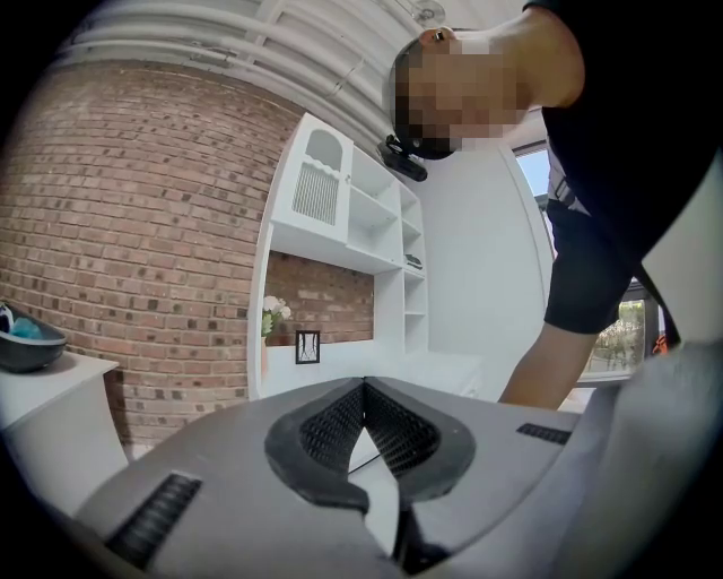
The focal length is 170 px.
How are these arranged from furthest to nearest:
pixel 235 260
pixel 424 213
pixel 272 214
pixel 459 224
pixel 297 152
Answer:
1. pixel 424 213
2. pixel 459 224
3. pixel 235 260
4. pixel 297 152
5. pixel 272 214

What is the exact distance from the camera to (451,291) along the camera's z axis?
1.288 m

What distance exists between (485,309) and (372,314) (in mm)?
840

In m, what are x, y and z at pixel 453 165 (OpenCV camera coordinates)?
(0.891, -1.219, 1.358)

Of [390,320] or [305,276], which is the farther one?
[390,320]

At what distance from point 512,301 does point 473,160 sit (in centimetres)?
132.7

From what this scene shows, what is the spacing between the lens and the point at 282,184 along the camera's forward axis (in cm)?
52.5

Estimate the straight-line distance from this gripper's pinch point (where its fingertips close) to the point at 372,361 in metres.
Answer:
0.995

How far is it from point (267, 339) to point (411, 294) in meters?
0.982

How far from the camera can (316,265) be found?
0.960 metres

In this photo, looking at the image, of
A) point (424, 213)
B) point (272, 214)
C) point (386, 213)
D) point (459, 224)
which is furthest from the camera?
point (424, 213)

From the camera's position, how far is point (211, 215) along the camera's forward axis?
1.951 feet

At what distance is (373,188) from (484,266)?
1.022 m

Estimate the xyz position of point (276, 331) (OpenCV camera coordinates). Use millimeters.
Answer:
(-423, 210, 761)

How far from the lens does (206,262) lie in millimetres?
577

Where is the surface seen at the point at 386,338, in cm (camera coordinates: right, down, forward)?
(14.3, 30.6, 101.1)

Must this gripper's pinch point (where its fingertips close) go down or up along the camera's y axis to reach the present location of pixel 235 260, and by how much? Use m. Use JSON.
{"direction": "up", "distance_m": 0.181}

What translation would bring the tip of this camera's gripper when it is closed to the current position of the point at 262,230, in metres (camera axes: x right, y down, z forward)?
(-0.414, -0.290, 0.500)

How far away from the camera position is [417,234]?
1235 mm

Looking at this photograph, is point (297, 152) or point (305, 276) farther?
point (305, 276)

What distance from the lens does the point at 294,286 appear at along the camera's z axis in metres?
0.853

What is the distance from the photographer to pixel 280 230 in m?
0.562

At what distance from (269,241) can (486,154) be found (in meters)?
1.914

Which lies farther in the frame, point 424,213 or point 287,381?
point 424,213

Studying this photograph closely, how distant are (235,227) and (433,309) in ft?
4.794

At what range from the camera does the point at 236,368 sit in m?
0.606

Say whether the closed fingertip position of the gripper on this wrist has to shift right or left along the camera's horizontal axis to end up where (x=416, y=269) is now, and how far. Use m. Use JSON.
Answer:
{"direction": "right", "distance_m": 0.345}
